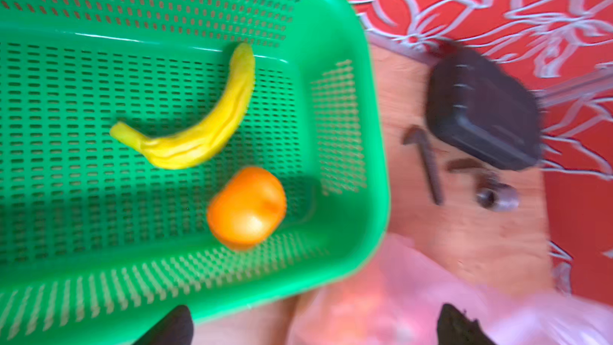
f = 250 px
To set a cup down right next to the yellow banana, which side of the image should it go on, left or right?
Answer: left
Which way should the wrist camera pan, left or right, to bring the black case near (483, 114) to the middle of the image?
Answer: right
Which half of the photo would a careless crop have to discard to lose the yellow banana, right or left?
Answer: left
